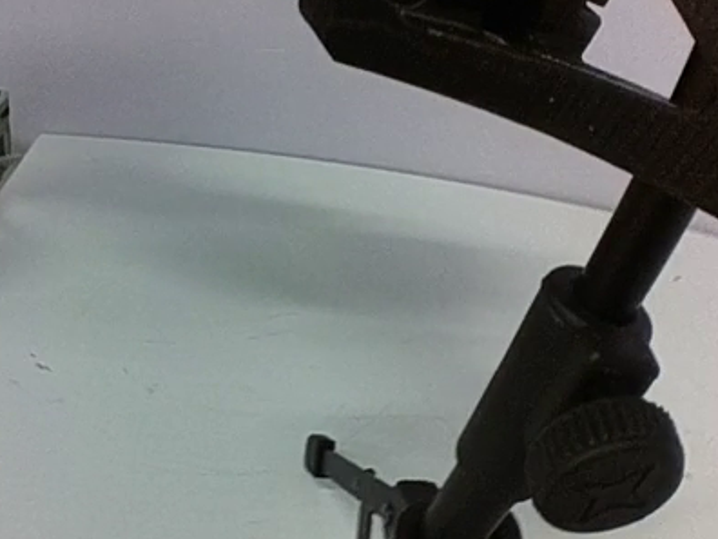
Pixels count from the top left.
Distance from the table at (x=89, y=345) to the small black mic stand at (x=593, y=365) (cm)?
around 24.6 centimeters
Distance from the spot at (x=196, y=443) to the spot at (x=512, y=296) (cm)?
around 22.4 centimeters
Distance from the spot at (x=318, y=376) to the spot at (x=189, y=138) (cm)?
around 24.5 centimeters
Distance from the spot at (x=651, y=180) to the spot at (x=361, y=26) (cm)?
around 5.1 centimeters
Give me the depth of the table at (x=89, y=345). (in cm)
around 27.4 centimeters
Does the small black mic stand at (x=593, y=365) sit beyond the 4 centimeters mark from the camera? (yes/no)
yes
